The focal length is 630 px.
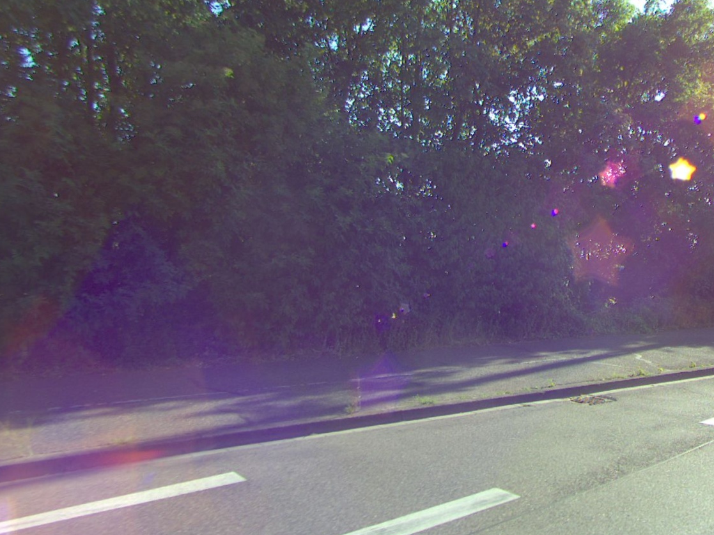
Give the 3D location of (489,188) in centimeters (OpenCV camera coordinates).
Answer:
(254, -147, 1193)

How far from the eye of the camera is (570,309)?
13.6 m

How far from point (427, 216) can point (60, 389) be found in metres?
6.26

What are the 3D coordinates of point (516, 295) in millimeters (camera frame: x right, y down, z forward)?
(3158, 544, 12324)

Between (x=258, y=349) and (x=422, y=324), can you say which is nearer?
(x=258, y=349)

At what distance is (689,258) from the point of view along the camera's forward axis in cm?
1742

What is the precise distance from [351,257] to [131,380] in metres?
3.67

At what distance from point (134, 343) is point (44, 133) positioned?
9.50ft

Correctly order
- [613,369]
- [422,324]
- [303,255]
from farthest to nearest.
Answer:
1. [422,324]
2. [303,255]
3. [613,369]

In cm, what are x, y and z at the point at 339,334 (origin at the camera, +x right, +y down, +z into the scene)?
(-26, 108, 1071)

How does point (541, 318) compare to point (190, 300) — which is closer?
point (190, 300)

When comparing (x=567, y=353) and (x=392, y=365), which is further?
(x=567, y=353)

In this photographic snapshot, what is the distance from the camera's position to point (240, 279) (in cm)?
976

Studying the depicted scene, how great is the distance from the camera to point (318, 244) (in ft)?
33.1

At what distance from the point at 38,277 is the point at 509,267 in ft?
25.6

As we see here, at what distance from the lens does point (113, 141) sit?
8.43 metres

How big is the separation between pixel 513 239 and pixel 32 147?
7.96m

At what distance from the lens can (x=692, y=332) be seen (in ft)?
42.9

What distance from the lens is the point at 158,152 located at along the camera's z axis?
867 cm

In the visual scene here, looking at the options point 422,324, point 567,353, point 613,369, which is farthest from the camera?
point 422,324

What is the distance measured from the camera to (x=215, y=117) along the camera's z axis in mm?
9416

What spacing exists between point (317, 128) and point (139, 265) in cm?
343

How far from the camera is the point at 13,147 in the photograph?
8326mm
